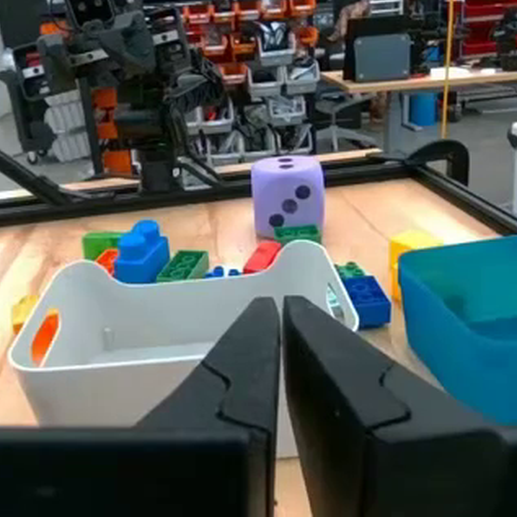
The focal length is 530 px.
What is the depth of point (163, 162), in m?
0.74
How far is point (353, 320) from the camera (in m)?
0.29
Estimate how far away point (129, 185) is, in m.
0.79
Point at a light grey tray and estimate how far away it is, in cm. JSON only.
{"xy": [157, 336], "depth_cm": 41.5}
